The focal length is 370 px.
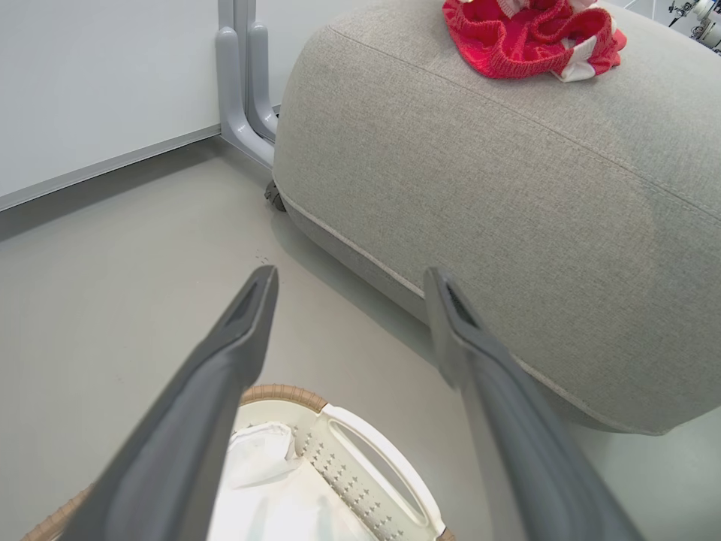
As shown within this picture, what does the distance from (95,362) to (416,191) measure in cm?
43.1

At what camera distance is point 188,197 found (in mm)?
645

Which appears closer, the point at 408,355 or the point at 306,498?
the point at 306,498

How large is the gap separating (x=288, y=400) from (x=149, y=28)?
1.789 feet

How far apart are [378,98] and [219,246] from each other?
355mm

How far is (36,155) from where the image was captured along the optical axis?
1.526 ft

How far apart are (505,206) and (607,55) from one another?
0.161 meters

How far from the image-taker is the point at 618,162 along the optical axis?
30.4 cm

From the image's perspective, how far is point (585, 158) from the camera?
12.22 inches

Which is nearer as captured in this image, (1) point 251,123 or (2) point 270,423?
(2) point 270,423

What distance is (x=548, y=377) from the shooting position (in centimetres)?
39.2

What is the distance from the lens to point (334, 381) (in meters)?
0.479

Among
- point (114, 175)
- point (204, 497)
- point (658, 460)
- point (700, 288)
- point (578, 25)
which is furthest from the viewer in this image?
point (114, 175)

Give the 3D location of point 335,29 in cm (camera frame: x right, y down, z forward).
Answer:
(-2.8, -26.7, 40.6)

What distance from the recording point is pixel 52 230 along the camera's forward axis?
0.529 m

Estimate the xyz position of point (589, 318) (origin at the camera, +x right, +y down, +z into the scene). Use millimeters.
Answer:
(211, 44, 338)

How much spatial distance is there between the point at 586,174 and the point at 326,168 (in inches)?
10.57

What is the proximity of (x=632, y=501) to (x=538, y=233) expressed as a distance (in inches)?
15.90

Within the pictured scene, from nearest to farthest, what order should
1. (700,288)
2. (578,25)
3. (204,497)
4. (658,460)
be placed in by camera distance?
1. (204,497)
2. (700,288)
3. (578,25)
4. (658,460)

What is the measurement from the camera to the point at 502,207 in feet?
1.123

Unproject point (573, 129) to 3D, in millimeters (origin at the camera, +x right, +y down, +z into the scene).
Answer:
(181, -120, 317)

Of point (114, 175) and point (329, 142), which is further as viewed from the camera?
point (114, 175)

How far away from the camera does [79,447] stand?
0.354 meters
